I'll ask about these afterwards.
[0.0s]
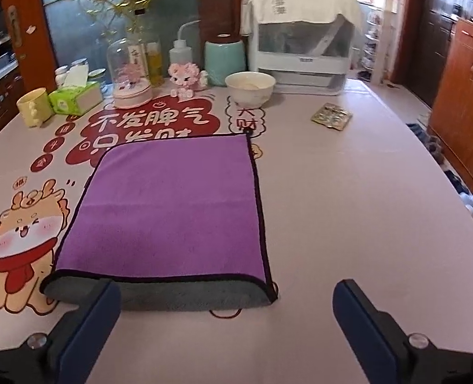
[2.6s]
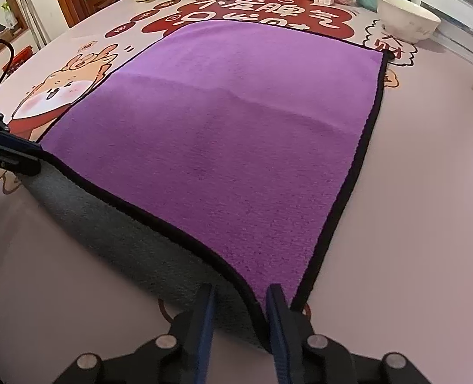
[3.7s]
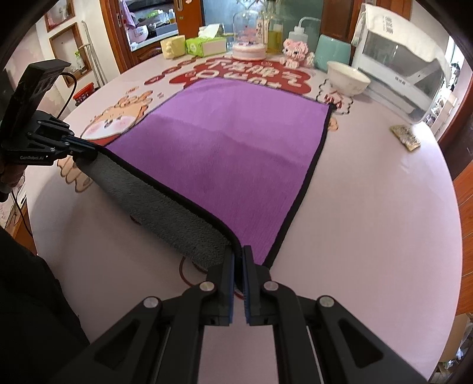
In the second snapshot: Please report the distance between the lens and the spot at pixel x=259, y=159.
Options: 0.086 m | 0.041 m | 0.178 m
0.178 m
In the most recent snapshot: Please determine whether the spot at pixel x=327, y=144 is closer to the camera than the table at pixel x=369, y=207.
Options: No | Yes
No
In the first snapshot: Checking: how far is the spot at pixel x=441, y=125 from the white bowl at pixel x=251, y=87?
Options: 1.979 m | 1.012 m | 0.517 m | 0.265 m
1.979 m
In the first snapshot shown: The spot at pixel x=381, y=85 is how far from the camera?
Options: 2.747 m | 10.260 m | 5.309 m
2.747 m
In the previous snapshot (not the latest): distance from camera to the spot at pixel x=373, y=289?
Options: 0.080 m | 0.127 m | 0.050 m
0.127 m
